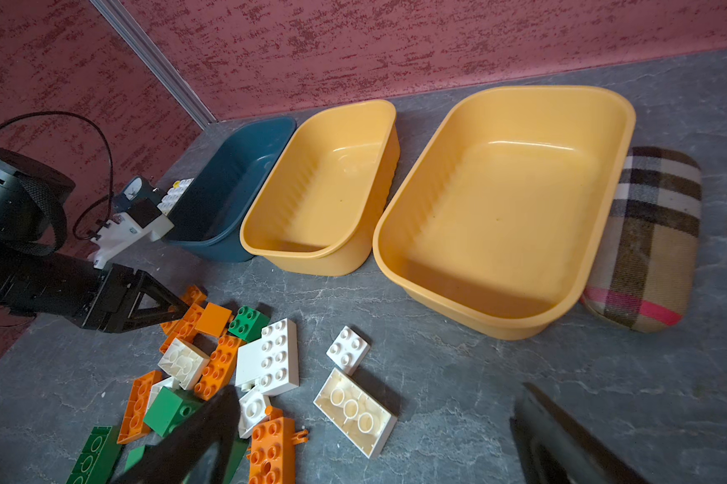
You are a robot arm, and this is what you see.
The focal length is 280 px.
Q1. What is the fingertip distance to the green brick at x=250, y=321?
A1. Approx. 27 centimeters

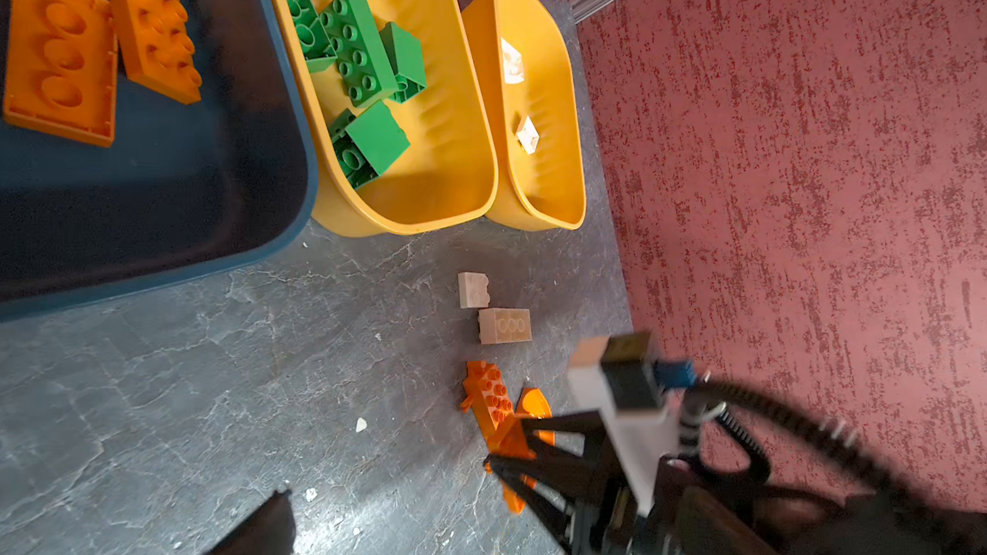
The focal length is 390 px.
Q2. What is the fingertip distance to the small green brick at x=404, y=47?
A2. Approx. 32 centimeters

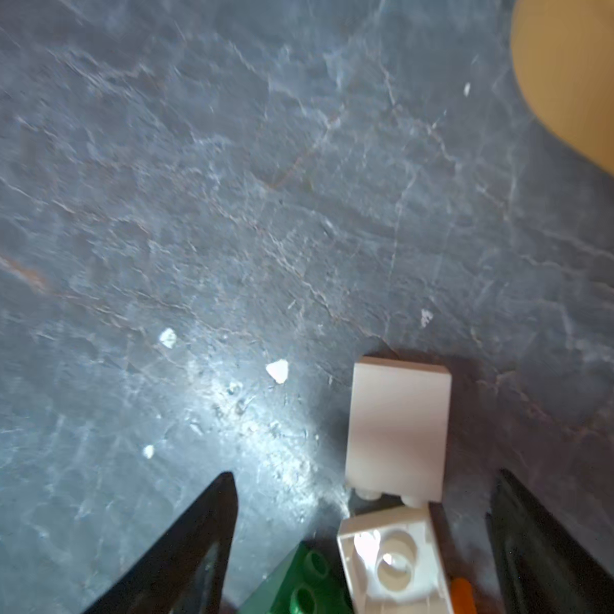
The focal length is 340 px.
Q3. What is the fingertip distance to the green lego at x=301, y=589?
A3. Approx. 4 centimeters

